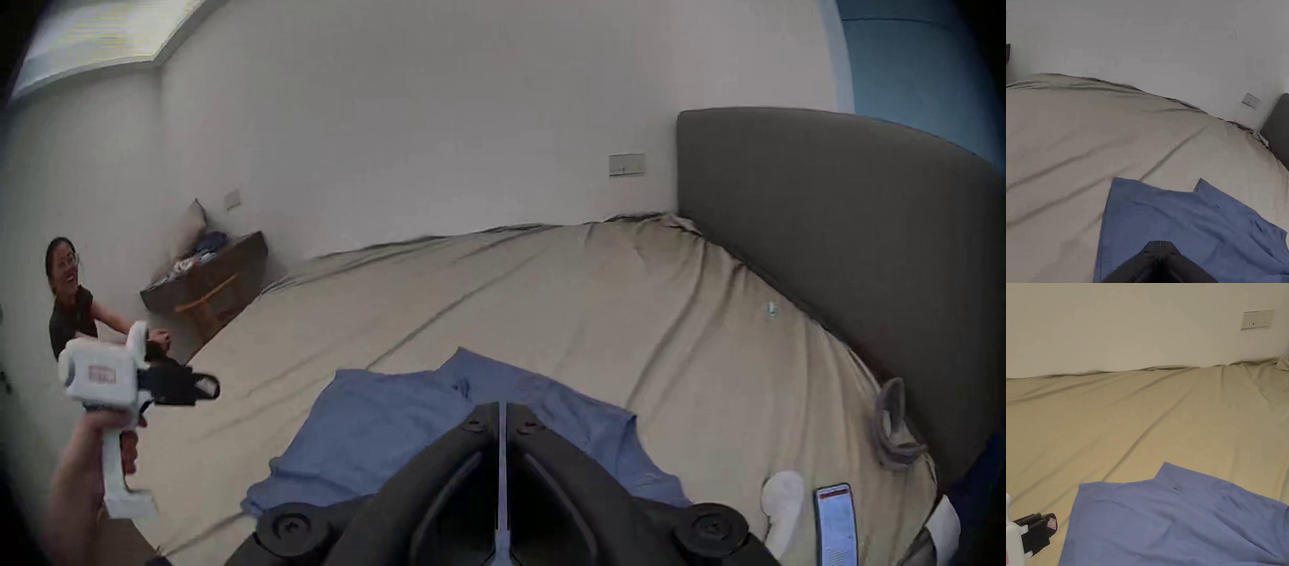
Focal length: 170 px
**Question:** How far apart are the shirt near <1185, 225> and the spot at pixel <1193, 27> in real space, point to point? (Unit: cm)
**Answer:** 114.4cm.

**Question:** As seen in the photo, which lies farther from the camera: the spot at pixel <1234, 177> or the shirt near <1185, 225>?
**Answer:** The spot at pixel <1234, 177>.

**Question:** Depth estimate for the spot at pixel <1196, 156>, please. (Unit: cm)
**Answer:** 62.9cm.

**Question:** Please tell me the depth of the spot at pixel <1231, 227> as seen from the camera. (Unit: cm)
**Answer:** 36.8cm.

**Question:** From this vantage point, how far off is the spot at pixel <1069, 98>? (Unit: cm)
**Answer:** 75.2cm.

